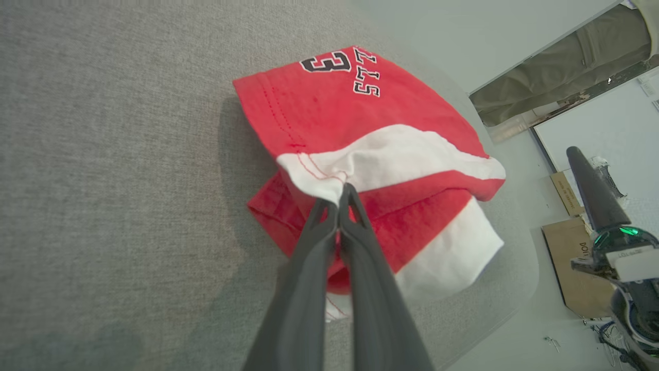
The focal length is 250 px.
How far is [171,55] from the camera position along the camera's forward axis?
14.1 centimetres

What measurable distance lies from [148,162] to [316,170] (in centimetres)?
8.2

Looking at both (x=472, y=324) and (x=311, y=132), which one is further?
(x=472, y=324)

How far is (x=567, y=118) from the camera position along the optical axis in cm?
312.3

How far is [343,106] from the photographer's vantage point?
14.6 cm

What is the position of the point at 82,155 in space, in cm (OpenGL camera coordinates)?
(-10.4, 0.9, -10.2)

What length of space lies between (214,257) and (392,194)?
91 mm

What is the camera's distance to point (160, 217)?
0.114 m

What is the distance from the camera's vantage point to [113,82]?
0.118 m

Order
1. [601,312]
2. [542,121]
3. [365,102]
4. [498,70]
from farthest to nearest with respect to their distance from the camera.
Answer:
[542,121], [601,312], [498,70], [365,102]

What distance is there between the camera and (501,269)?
33.9 cm

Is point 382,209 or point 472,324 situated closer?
point 382,209

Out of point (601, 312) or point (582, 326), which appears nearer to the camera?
point (601, 312)

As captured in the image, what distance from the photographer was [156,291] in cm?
10.5

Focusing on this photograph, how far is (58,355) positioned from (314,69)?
17.0 centimetres

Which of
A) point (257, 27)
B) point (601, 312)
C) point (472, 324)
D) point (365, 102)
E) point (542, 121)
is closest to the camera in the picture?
point (365, 102)

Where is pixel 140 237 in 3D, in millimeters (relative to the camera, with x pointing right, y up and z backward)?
(-82, -26, -107)

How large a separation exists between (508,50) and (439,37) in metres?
0.328

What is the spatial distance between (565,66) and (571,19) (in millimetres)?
313

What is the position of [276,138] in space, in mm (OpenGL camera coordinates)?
(-24, 18, -117)

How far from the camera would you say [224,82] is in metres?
0.156

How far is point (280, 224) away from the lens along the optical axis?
13.9 cm

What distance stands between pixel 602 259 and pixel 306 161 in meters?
0.292
